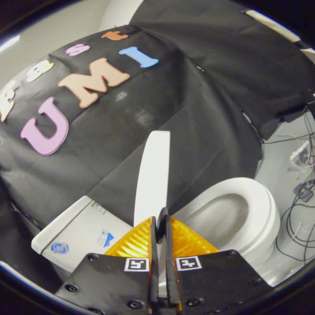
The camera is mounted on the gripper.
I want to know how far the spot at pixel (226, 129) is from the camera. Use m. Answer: 0.826 metres.
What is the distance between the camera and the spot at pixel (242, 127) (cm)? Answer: 85.8 centimetres.
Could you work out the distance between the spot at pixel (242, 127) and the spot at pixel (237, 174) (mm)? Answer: 372 millimetres.
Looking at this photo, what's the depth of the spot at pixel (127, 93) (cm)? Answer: 73.6 centimetres.
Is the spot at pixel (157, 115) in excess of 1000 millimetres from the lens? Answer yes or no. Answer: No.
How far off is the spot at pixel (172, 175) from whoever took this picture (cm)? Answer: 76.8 centimetres.
